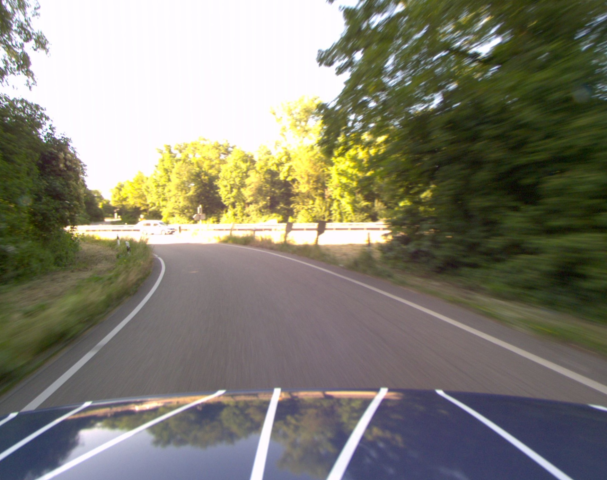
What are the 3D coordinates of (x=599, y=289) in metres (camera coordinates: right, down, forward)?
(3.96, 0.66, 4.65)

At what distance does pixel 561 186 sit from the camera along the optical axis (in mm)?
6401

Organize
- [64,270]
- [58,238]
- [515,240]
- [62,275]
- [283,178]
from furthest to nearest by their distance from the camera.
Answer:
[283,178]
[58,238]
[64,270]
[62,275]
[515,240]

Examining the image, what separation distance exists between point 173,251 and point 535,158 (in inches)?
742

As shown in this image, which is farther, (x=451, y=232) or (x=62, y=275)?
(x=62, y=275)

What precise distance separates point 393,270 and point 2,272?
12446 millimetres

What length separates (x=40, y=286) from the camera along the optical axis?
9.18m

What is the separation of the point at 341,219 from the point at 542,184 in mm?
53859

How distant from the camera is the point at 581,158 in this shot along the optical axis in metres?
5.81

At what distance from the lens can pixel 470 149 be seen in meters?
7.02

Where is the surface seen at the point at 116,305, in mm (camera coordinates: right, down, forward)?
(-4206, 1447, 6725)

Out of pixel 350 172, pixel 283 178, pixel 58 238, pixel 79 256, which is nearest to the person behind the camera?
pixel 58 238

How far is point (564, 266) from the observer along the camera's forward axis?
200 inches

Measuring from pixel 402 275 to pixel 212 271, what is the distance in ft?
22.0

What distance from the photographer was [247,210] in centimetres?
6792

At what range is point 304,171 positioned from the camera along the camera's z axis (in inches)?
2406

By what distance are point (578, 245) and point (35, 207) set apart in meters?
16.6

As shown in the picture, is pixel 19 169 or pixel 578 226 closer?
pixel 578 226

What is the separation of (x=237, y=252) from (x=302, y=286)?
380 inches

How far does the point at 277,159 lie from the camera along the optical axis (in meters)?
68.1

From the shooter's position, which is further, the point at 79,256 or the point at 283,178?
the point at 283,178

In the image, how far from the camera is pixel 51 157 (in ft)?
44.7

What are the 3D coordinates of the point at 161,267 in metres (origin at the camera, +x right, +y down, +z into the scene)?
(-6.10, 1.18, 12.98)
